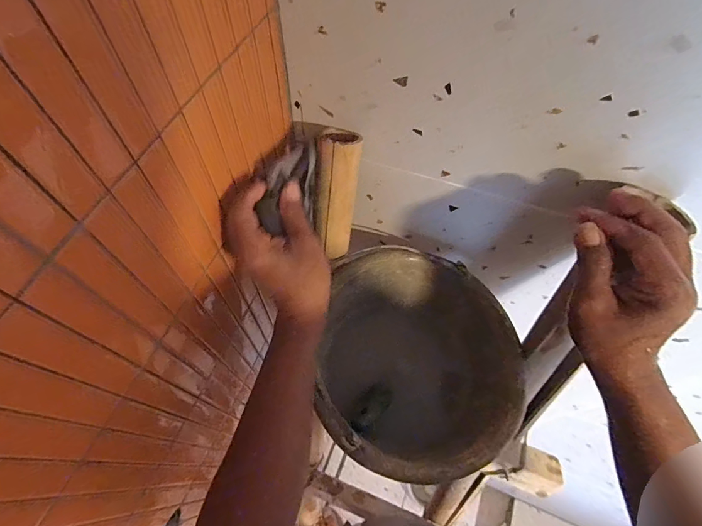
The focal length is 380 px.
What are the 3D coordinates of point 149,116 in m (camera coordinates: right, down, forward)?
(-0.122, -0.088, 0.216)

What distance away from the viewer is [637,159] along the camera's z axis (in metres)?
0.334

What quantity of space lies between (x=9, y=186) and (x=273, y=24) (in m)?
0.248

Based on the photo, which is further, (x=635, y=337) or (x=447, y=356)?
(x=447, y=356)

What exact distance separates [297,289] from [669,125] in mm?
312

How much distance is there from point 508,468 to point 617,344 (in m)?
0.329

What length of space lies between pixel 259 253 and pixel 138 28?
0.183 meters

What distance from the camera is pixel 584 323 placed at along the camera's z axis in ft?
1.061

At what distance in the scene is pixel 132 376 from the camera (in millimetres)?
298

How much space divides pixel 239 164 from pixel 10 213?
20.3 cm

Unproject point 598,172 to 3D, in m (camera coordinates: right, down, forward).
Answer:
(0.217, -0.081, 0.356)

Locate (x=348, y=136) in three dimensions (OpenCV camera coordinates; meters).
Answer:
(-0.004, -0.136, 0.403)

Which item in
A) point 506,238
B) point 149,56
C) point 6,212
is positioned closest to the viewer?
point 6,212

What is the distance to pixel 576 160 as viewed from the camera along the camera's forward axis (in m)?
0.352

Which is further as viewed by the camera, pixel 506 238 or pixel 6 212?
pixel 506 238

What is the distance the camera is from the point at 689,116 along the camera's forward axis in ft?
0.961

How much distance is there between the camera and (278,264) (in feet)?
1.068

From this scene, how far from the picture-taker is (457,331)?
20.09 inches

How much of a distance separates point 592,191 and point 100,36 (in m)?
0.403

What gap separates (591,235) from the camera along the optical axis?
31.4 centimetres

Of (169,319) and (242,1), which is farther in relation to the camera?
(169,319)

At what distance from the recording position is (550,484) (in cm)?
54.2

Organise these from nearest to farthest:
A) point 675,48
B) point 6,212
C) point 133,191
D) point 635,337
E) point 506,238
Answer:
point 6,212
point 133,191
point 675,48
point 635,337
point 506,238
